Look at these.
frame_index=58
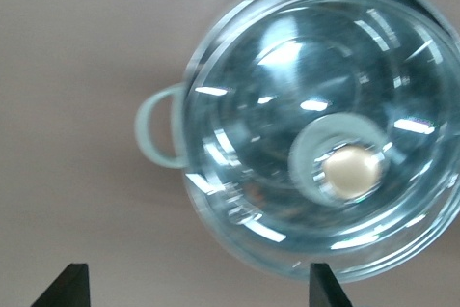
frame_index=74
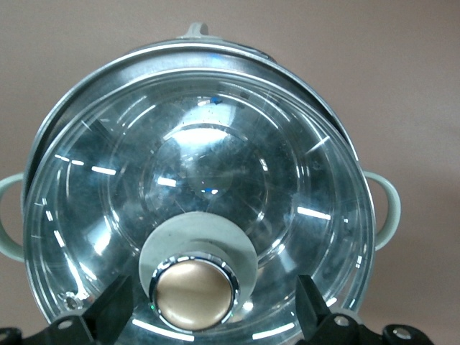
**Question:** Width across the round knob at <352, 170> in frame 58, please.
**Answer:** 3.4cm

